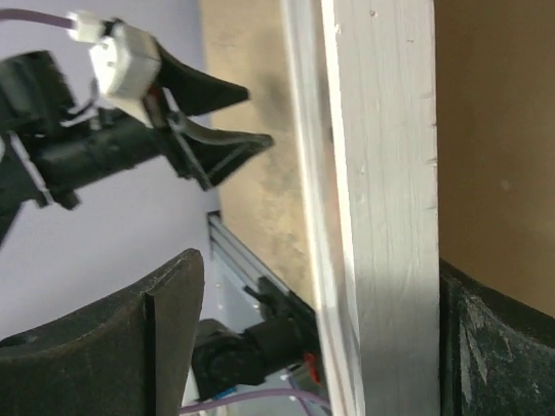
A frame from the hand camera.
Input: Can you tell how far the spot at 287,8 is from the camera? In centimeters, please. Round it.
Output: 41 centimeters
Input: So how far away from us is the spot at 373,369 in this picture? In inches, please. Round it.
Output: 4 inches
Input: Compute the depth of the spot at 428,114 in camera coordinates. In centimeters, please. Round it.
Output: 9 centimeters
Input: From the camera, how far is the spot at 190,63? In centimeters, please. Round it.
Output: 66 centimeters
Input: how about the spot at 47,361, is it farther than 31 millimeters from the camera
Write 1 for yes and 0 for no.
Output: 1
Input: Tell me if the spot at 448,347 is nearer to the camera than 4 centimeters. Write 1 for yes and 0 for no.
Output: 0
